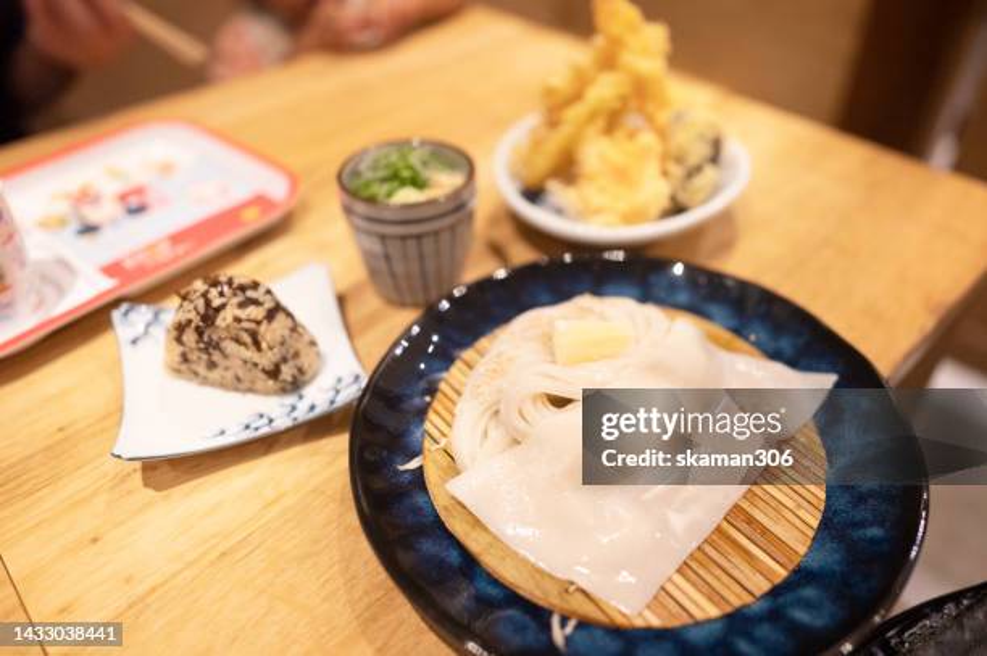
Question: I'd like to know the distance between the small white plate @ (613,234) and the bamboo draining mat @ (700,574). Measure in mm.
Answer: 240

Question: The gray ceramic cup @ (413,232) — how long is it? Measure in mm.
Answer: 93

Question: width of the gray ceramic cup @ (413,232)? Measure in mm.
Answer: 66

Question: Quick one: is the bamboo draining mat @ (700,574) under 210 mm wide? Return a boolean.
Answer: true

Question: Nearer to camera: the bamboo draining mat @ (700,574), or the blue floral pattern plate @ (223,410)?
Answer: bamboo draining mat

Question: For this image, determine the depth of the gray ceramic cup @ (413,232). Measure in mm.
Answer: 571

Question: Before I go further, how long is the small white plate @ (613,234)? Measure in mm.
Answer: 143

